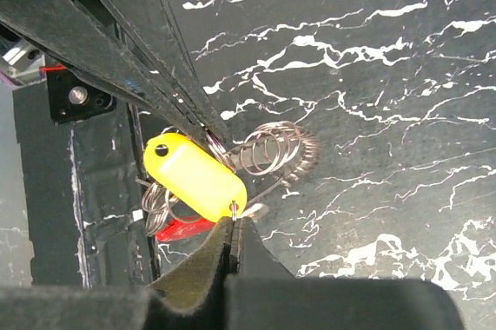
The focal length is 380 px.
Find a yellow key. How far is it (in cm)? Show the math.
Pixel: (181, 165)
Edge pixels: (149, 140), (241, 213)
Size in the image = sqrt((241 - 149)**2 + (213 - 140)**2) = 117 px
Real size ~ 4.8 cm
Depth = focal length * real size / size in the image = 380 * 4.8 / 117 = 15.6 cm
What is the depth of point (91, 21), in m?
0.117
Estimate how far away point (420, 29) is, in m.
0.373
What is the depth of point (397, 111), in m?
0.357
